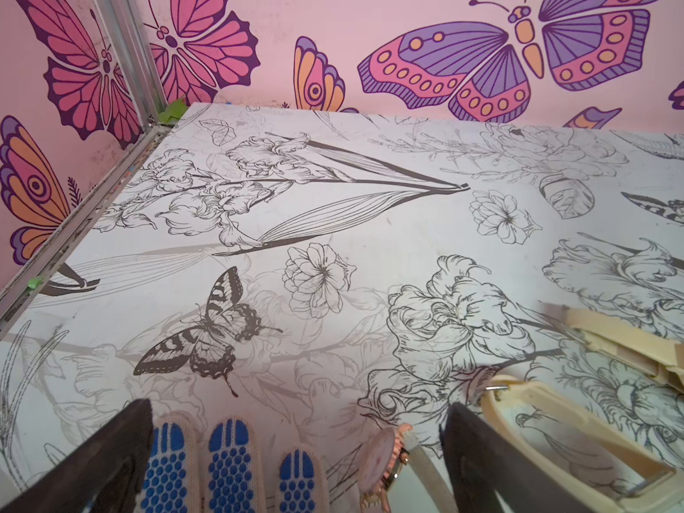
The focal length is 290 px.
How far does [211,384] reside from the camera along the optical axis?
0.548ft

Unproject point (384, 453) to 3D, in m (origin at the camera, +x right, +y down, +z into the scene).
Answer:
(0.019, 0.086, 0.144)

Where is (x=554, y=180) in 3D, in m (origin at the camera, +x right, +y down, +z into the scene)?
(0.207, -0.071, 0.327)

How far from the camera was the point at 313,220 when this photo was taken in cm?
26.0

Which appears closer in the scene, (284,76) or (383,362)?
(383,362)

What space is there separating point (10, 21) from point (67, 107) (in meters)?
0.08

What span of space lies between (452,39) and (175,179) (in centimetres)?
34.7

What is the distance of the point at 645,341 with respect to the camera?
203mm

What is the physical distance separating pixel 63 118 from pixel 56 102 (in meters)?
0.01

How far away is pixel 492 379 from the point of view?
0.19m

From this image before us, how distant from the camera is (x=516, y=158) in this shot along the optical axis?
347mm

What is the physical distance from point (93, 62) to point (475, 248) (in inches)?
17.77

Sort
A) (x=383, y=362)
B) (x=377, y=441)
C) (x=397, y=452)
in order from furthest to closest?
(x=383, y=362), (x=377, y=441), (x=397, y=452)

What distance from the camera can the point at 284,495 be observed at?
13.7 cm

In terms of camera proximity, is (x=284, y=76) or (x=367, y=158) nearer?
(x=367, y=158)

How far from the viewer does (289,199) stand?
274 mm

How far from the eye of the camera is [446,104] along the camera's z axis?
0.41 m
